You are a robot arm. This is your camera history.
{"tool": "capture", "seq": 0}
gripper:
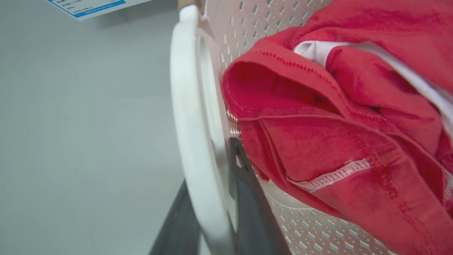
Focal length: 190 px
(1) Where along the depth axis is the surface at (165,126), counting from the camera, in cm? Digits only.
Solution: 26.9
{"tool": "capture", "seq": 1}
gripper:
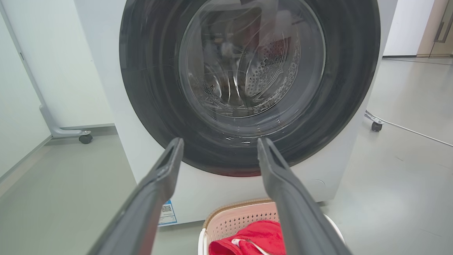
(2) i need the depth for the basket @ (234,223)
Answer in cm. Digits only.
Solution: 51.2
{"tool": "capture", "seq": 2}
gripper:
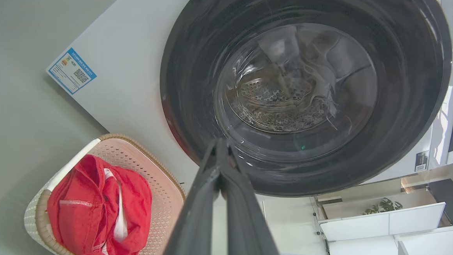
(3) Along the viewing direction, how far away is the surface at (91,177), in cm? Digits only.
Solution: 36.5
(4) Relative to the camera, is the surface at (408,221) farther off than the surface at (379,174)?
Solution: Yep
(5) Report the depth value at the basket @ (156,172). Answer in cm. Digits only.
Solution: 47.9
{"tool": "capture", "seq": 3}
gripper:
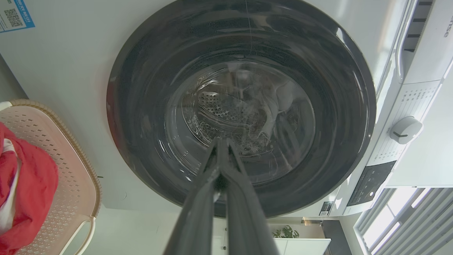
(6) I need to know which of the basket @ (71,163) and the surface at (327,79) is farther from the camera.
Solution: basket @ (71,163)
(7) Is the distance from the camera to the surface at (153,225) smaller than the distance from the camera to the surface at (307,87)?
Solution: Nope
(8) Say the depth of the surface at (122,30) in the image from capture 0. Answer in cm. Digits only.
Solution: 27.3
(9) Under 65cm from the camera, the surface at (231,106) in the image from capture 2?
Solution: Yep
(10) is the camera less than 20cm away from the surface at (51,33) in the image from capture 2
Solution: Nope
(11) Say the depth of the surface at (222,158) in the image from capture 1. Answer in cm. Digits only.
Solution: 44.8
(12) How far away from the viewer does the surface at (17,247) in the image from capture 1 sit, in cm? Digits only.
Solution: 51.2
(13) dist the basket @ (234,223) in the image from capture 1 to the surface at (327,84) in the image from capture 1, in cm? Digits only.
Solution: 41.6
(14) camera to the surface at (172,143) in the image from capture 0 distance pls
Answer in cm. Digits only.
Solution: 26.8
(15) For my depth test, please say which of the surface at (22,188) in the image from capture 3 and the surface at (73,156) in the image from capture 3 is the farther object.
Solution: surface at (73,156) in the image from capture 3
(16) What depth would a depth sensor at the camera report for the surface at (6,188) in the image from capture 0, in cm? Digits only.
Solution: 27.3
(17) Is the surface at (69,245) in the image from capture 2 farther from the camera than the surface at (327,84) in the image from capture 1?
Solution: Nope
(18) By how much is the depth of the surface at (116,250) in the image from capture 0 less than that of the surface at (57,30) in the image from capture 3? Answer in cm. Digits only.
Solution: 4.3
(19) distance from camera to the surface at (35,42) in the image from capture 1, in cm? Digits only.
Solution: 77.6
